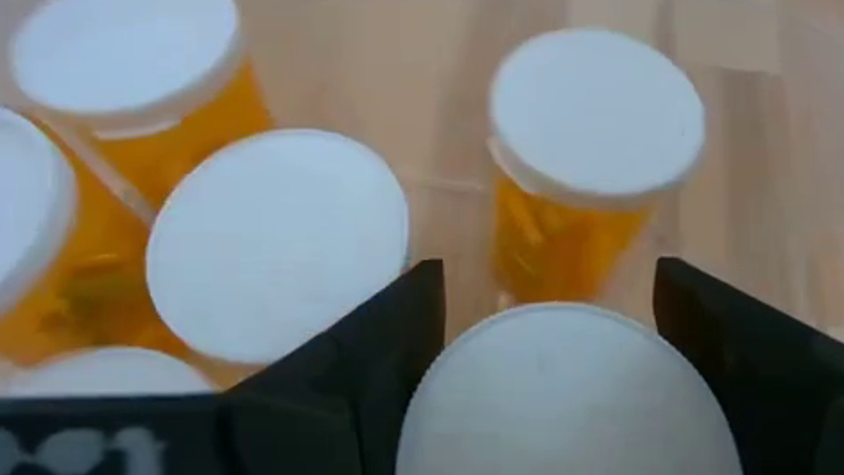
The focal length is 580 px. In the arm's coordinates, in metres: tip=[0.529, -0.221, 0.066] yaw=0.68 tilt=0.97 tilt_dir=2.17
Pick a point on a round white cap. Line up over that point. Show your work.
Round white cap: at (0, 174)
Spot straight below the gripper: (517, 384)
Gap right in the picture ~ -0.099 m
Gap up in the picture ~ 0.012 m
Picture right, in the arm's axes = (cos(yaw), sin(yaw)) = (cos(0.68), sin(0.68)) = (0.778, 0.629)
Picture up, in the arm's axes = (-sin(yaw), cos(yaw)) = (-0.629, 0.778)
Move = gap right * picture right + gap up * picture up = -0.099 * (0.778, 0.629) + 0.012 * (-0.629, 0.778) = (-0.085, -0.053) m
Target = tip + move = (0.529, -0.221) + (-0.085, -0.053) = (0.444, -0.274) m
Distance to move = sqrt((-0.085)**2 + (-0.053)**2) = 0.100 m
Already lined up (within 0.02 m)? 0.100 >= 0.02, so no
